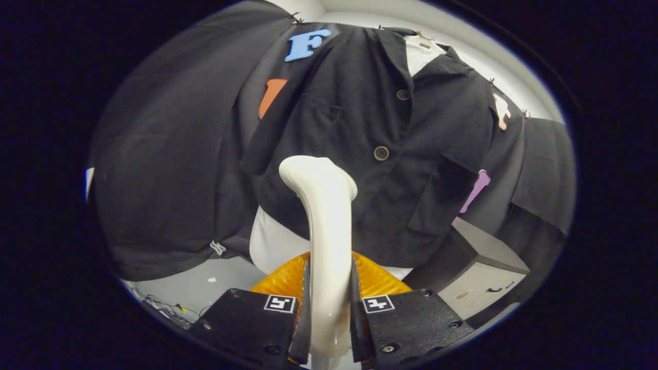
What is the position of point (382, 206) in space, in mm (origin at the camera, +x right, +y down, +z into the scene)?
(76, 34, 249)

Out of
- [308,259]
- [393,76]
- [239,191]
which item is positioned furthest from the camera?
[239,191]

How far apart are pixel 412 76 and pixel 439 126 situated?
0.388 feet

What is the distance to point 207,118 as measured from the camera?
0.560m

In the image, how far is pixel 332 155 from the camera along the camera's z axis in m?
0.243

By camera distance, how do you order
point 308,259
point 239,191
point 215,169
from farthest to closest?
point 239,191 → point 215,169 → point 308,259

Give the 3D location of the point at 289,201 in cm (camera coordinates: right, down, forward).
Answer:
(-7.1, 2.5, 25.6)

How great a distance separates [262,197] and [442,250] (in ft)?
1.189

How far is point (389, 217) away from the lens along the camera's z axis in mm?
250

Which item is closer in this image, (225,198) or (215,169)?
(215,169)

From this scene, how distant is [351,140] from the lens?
23.6cm

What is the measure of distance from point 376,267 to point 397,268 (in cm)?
20.1

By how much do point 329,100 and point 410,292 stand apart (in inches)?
11.20

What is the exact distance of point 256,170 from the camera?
0.949 ft

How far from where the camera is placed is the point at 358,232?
0.845 feet

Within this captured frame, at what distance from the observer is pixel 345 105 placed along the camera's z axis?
0.748ft

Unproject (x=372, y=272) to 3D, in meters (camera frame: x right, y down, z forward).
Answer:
(0.027, 0.068, 0.098)

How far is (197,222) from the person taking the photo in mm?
826

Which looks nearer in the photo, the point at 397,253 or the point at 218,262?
the point at 397,253

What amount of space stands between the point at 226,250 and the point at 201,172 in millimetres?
830

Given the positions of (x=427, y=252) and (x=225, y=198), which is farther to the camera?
(x=225, y=198)

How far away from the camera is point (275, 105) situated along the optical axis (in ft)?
0.824

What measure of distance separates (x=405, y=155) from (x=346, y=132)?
3.88 inches
